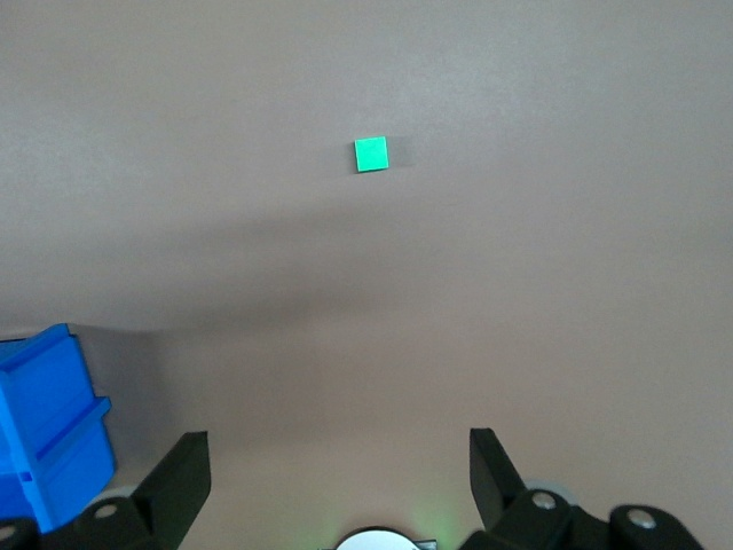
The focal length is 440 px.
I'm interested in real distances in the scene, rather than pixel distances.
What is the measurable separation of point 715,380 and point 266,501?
2.193 ft

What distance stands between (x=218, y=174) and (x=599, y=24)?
1.534 feet

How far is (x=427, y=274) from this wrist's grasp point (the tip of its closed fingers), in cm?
41.9

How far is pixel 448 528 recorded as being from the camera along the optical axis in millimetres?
683

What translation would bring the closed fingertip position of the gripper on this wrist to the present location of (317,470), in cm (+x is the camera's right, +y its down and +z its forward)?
(-6.6, 22.8, 49.3)

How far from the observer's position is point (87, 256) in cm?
57.0

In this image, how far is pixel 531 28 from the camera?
1.596ft

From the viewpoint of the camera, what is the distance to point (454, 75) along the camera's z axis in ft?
1.65

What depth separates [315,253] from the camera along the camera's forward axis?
564mm

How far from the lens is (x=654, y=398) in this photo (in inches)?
24.13

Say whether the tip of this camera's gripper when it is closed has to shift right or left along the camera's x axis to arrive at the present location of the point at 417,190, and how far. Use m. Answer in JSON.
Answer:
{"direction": "right", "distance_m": 0.069}

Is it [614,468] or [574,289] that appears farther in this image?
[614,468]

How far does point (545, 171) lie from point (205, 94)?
0.41 m

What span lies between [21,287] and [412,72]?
574 millimetres

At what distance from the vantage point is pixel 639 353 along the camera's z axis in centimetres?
59.5

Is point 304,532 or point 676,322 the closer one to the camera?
point 676,322

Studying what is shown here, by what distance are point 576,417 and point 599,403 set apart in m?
0.04

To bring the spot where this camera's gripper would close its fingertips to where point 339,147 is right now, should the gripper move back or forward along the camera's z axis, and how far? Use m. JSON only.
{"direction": "forward", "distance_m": 0.363}

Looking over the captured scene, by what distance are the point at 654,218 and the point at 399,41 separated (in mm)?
375

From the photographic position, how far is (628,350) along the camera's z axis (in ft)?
1.95

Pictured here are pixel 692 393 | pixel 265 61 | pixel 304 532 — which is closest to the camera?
pixel 265 61

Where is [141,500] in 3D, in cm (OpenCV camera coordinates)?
(-5.9, 5.8, 11.4)

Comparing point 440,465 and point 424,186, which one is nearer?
point 424,186

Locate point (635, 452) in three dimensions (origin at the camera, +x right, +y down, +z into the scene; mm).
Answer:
(386, 255, 638)

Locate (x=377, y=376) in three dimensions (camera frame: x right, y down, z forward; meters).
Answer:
(0.011, 0.137, 0.611)

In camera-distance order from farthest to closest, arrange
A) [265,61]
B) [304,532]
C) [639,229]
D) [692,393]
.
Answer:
[304,532]
[692,393]
[639,229]
[265,61]

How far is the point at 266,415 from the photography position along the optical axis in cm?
63.2
